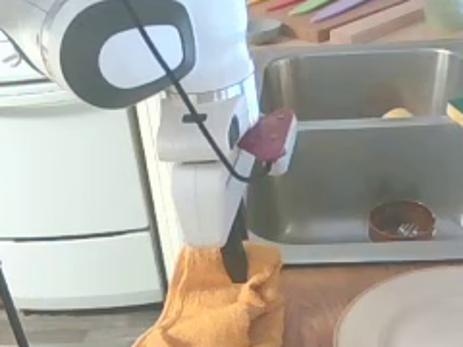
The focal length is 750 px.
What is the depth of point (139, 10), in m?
0.575
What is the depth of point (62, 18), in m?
0.581
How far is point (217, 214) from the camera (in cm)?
64.6
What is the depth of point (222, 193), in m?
0.639
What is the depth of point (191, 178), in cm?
63.9
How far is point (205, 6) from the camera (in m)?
0.608
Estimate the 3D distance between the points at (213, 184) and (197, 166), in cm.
2.1
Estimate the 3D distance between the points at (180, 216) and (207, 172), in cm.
4.7
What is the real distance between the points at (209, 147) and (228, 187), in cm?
6.2
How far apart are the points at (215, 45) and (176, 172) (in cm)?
11.0
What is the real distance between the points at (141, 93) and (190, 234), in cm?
13.0
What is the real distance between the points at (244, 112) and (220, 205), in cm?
8.6
